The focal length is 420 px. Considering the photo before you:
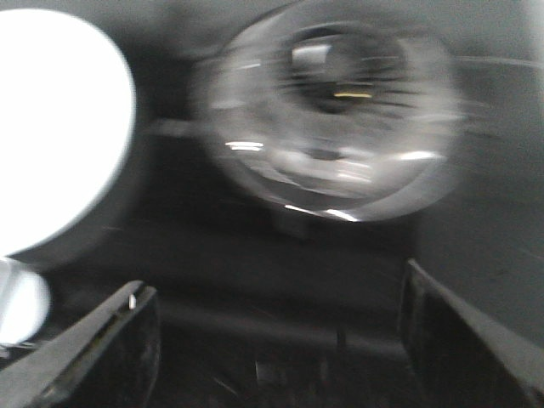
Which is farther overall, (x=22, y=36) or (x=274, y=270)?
(x=22, y=36)

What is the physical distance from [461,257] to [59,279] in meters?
0.23

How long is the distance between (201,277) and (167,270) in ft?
0.07

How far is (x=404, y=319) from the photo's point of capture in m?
0.11

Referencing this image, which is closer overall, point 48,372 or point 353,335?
point 48,372

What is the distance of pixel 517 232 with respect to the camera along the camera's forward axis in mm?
237

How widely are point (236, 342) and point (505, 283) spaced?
14.8cm

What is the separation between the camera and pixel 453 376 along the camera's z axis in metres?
0.08

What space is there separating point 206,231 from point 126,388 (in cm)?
16.4

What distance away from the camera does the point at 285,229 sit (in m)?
0.24

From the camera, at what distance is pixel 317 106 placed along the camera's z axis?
25.3 centimetres

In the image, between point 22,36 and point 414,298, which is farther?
point 22,36

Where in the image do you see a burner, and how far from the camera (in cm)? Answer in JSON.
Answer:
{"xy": [340, 110], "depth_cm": 24.9}

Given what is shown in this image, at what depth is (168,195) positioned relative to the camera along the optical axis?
0.840 feet

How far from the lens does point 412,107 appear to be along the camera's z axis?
244 mm

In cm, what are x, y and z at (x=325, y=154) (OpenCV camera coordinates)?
(3.4, -2.4, 24.9)

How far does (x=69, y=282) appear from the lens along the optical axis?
23.7 centimetres

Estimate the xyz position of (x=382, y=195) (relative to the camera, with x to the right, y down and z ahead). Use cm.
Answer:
(6.5, 0.0, 23.9)
